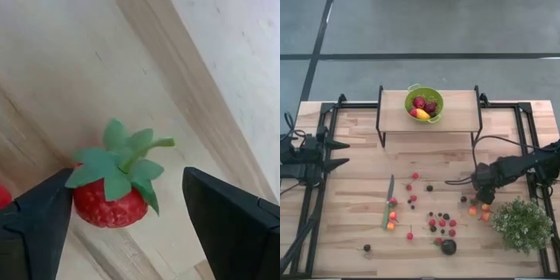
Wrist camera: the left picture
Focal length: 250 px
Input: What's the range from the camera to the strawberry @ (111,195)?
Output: about 3.9 in
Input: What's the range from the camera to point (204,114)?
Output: about 4.8 in
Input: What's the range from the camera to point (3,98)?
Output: about 3.9 in
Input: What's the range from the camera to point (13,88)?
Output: about 3.9 in
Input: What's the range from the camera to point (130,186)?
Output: about 4.1 in
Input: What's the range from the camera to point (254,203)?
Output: about 3.1 in
